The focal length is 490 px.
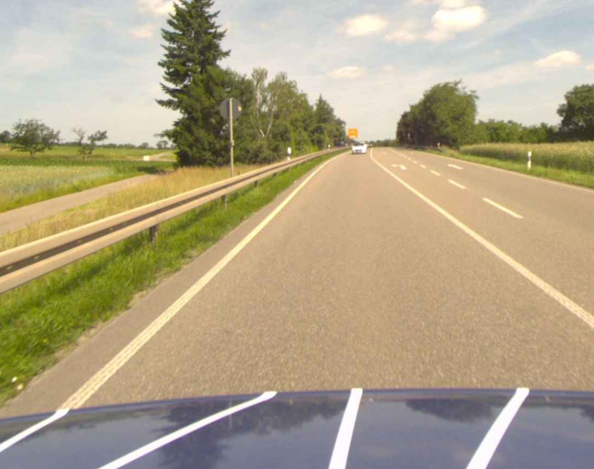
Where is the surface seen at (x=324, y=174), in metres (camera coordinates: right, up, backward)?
(1.41, 2.95, -24.08)

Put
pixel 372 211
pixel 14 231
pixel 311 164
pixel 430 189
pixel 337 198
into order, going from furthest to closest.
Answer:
pixel 311 164 > pixel 14 231 > pixel 430 189 > pixel 337 198 > pixel 372 211

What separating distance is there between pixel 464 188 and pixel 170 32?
44.7 m

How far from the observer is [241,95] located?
46611 mm

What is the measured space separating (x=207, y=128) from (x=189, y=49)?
12.3 m

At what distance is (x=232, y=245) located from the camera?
8388 mm

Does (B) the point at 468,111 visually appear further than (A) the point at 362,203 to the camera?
Yes

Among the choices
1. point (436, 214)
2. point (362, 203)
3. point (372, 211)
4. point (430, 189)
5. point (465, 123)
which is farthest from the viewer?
point (465, 123)

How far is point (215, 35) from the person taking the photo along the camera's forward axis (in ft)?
172

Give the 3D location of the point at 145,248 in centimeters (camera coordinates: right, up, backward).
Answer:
(-205, -15, -730)

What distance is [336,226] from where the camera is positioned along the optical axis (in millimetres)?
9542

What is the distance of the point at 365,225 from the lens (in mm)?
9605

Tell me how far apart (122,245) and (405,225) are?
17.5 feet

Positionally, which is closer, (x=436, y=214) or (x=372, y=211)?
(x=436, y=214)

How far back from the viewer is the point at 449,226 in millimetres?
9099

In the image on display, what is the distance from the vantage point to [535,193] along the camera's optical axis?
14.0 m

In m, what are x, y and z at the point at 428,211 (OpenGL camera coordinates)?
(3.02, 0.50, -11.01)

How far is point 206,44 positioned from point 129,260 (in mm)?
51234

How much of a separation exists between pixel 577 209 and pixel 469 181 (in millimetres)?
7831

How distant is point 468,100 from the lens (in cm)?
6948

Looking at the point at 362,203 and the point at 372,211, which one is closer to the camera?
the point at 372,211

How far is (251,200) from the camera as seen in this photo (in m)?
13.1

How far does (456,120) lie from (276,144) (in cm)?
3347
